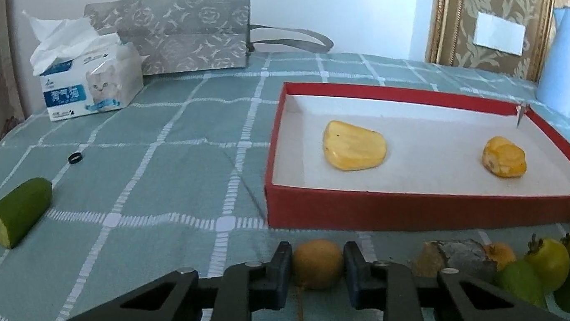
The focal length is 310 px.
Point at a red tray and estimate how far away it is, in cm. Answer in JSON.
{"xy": [424, 216], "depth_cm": 19.0}
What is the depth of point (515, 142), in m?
0.324
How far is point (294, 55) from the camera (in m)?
0.560
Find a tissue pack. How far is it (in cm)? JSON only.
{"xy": [86, 84], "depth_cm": 29.9}
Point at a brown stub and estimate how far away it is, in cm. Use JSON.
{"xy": [453, 257], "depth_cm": 14.0}
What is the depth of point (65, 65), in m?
0.284
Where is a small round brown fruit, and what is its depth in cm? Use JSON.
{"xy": [318, 263], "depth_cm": 14.3}
